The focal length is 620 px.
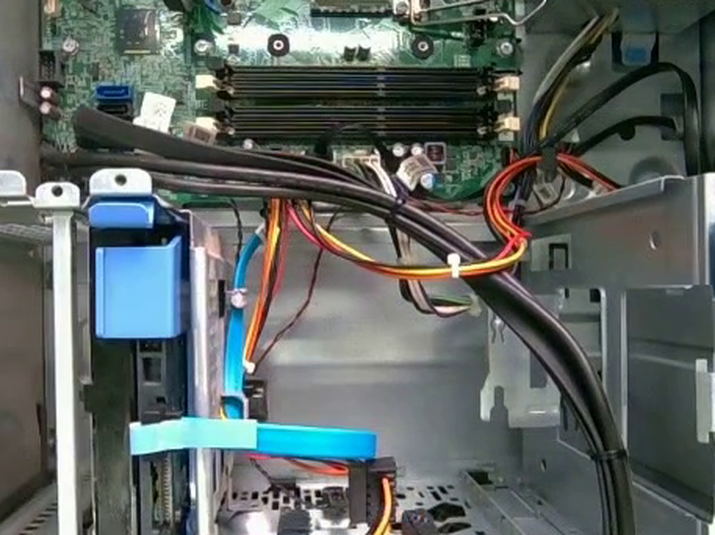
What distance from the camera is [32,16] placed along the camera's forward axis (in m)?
0.302

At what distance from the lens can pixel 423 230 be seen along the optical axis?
10.12 inches

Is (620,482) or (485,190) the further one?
(485,190)

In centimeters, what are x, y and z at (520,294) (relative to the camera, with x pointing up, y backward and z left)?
(-1.1, -23.7, -6.1)

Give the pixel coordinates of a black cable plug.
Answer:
(368, 481)

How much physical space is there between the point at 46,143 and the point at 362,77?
0.161 m

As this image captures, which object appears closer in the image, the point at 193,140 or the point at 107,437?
the point at 107,437

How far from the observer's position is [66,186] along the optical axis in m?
0.170

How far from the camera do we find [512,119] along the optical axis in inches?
12.30

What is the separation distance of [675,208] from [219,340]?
0.161m

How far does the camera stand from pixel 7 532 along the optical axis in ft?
0.691

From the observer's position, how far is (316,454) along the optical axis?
170 millimetres

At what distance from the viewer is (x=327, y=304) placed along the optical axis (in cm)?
33.6

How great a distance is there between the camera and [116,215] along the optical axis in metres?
0.167

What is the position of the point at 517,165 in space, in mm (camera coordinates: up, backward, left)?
(48, -298, -75)

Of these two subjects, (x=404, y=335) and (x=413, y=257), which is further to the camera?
(x=404, y=335)

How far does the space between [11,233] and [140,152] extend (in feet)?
0.211

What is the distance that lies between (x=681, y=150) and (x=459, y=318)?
0.152 metres
